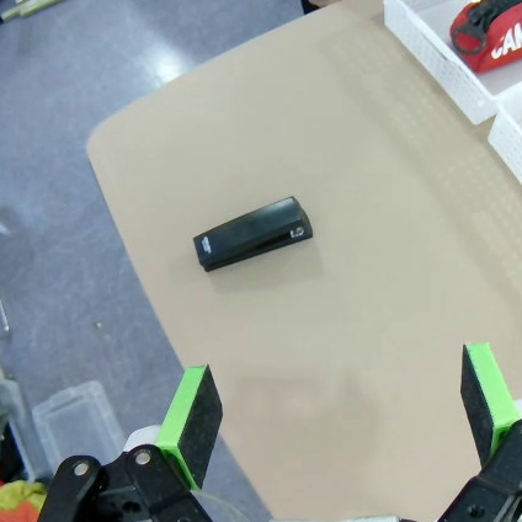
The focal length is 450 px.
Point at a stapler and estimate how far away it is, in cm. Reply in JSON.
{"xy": [255, 234], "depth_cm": 43.0}
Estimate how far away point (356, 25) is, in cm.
55.9
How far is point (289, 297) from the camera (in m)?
0.454
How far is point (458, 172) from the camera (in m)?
0.487
